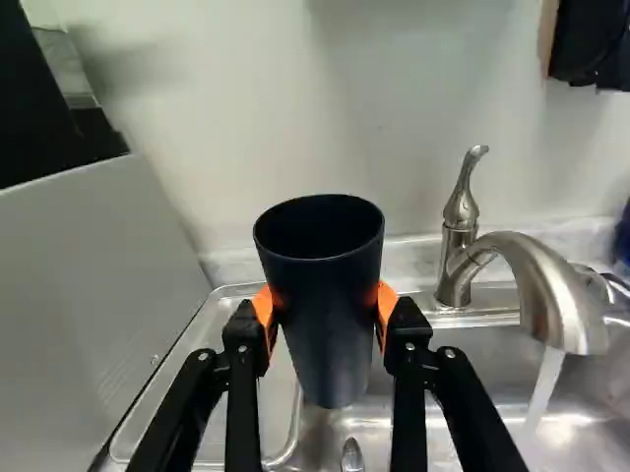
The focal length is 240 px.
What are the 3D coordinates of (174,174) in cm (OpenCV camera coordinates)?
(-29.6, -14.2, 46.4)

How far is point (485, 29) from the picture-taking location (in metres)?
0.32

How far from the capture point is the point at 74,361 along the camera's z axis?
0.26m

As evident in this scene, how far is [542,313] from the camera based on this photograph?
172 millimetres

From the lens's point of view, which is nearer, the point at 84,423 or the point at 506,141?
the point at 84,423

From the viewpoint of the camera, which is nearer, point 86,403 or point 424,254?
point 86,403

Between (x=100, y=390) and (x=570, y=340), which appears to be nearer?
(x=570, y=340)

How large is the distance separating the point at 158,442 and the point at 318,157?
41.7 centimetres

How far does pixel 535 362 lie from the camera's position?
1.322ft

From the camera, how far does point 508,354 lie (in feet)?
1.32

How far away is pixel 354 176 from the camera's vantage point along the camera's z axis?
43.9 centimetres

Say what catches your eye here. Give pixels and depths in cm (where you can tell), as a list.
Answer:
- faucet (551, 295): 17.3 cm
- metal tray (214, 330): 46.4 cm
- dark cup (330, 339)

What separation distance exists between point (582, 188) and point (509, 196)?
12.7cm

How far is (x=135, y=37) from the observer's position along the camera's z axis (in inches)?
14.04

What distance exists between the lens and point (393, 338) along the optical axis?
0.414 feet

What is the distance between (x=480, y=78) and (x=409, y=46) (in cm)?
11.8

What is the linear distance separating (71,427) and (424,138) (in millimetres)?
612

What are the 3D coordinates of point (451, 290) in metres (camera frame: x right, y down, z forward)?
(0.211, 0.074, 0.392)
